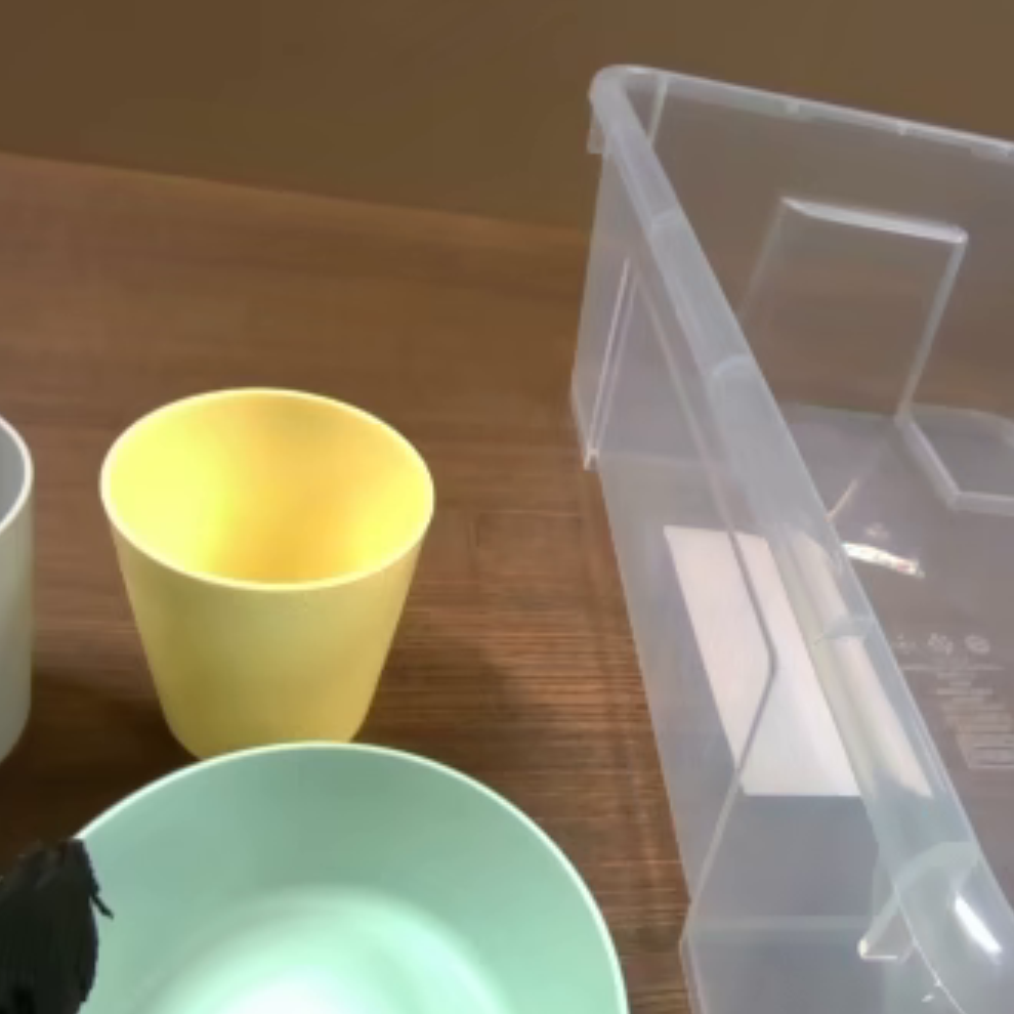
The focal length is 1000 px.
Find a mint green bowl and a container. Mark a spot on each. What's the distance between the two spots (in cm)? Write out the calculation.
Mint green bowl: at (354, 938), depth ~ 24.2 cm
Container: at (957, 379), depth ~ 49.5 cm
Difference across the image ~ 29.9 cm
Depth difference = 49.5 - 24.2 = 25.3 cm
Total distance = sqrt(difference across the image**2 + depth difference**2) = sqrt(29.9**2 + 25.3**2) = 39.2 cm
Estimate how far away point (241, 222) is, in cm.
52.3
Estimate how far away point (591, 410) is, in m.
0.415
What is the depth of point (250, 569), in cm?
29.2
